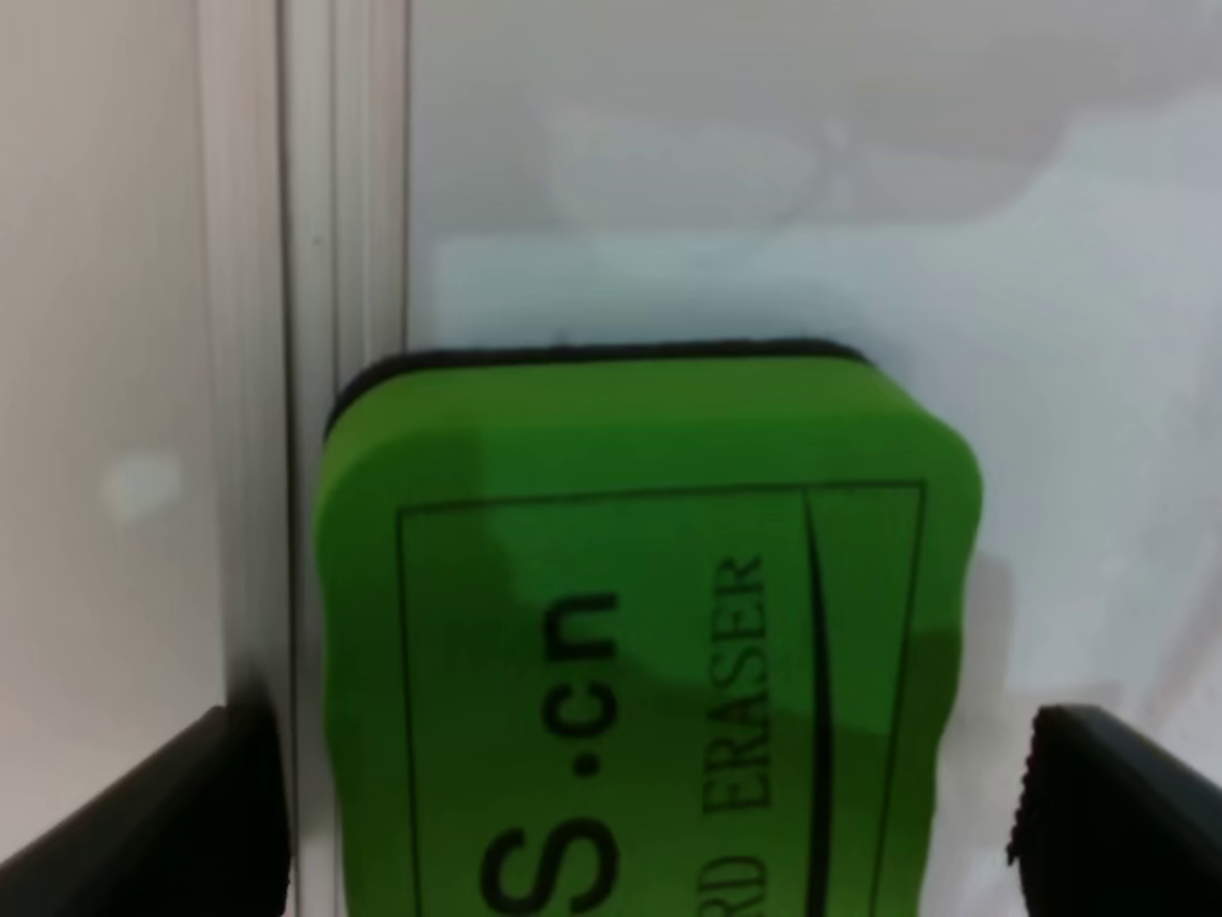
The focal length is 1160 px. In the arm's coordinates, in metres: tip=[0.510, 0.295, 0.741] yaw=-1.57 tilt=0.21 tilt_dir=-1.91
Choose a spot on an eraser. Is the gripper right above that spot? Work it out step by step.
Eraser: pixel (650, 633)
Where the gripper would land: (653, 749)
Offset right in the image ≈ -0.004 m
Offset up in the image ≈ 0.028 m
Image right, in the arm's axes = (cos(yaw), sin(yaw)) = (cos(-1.57), sin(-1.57)) = (0.001, -1.000)
Image up, in the arm's axes = (-sin(yaw), cos(yaw)) = (1.000, 0.001)
Move = offset right × image right + offset up × image up = -0.004 × (0.001, -1.000) + 0.028 × (1.000, 0.001) = (0.028, 0.004) m
New position = tip + move = (0.510, 0.295) + (0.028, 0.004) = (0.538, 0.299) m
Distance to move = √(0.028² + 0.004²) = 0.028 m
Lined up (within 0.02 m)? 0.028 ≥ 0.02, so no
